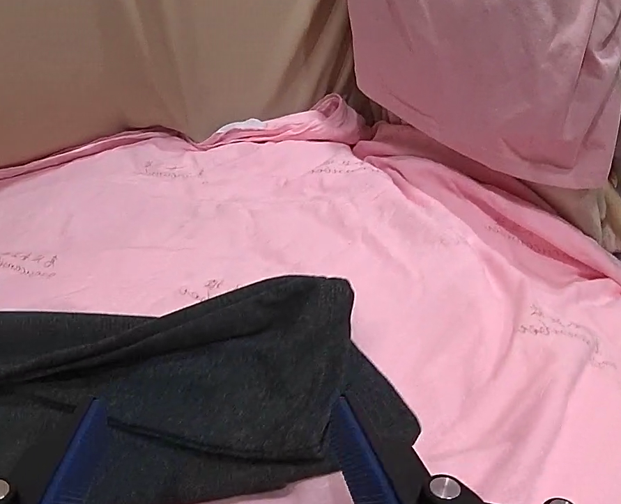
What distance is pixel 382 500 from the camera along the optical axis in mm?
77

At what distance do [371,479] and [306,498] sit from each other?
84mm

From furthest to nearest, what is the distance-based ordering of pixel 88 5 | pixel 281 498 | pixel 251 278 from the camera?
pixel 88 5 → pixel 251 278 → pixel 281 498

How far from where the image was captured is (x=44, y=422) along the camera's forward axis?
17.0 cm

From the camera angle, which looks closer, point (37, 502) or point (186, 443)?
point (37, 502)

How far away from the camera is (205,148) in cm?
50.9

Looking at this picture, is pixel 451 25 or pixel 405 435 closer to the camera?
pixel 405 435

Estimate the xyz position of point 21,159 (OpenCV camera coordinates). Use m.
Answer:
(-0.383, -0.138, 0.482)

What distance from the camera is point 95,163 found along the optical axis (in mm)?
497

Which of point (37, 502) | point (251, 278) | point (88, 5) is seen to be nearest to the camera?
point (37, 502)

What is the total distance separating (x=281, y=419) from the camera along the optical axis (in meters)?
0.17

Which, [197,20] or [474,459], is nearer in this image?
[474,459]

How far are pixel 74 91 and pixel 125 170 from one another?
0.420 ft

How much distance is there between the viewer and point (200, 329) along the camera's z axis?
201mm

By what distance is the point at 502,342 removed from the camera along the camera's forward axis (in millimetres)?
215

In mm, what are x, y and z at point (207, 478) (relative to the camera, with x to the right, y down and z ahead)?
(-39, 92, 154)

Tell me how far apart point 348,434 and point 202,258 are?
0.765 ft

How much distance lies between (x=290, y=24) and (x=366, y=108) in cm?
15.0

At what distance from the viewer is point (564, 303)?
30.4 cm

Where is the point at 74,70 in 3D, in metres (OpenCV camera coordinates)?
(-0.273, -0.232, 0.435)

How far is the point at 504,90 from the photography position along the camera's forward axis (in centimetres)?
31.7

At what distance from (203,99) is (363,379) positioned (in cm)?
43.0

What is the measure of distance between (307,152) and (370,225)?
0.17m
